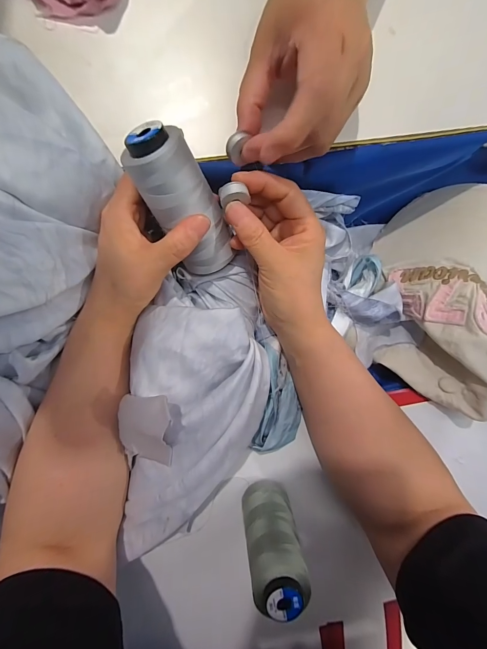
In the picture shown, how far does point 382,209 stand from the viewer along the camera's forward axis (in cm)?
34.3

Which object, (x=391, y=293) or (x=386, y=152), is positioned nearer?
(x=386, y=152)

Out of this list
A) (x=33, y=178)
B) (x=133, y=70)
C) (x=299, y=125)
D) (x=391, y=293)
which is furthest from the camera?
(x=391, y=293)

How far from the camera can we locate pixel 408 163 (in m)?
0.270

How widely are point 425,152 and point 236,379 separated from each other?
247mm

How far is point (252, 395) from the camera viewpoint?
243 millimetres

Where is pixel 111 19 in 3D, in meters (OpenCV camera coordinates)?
(-0.099, -0.228, 0.234)

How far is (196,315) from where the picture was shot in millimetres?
240

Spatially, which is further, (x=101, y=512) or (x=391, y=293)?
(x=391, y=293)

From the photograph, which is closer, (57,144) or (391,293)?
(57,144)

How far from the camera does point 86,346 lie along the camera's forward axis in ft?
0.810

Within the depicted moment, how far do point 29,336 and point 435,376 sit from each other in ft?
1.194

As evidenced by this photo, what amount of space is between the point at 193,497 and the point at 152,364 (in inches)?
4.88

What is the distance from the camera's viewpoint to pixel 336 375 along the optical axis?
0.815 feet

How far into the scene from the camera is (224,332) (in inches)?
9.33

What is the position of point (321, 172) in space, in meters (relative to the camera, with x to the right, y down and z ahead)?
(0.063, -0.123, 0.255)

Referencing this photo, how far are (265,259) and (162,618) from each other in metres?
0.381

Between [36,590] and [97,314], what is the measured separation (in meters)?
0.201

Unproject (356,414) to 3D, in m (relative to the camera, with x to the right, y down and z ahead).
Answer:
(0.091, 0.072, 0.251)

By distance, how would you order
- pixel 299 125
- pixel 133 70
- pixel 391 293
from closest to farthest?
pixel 299 125 < pixel 133 70 < pixel 391 293

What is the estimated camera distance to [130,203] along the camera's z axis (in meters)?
0.230

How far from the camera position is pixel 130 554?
298 mm

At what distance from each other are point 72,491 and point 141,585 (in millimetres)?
156
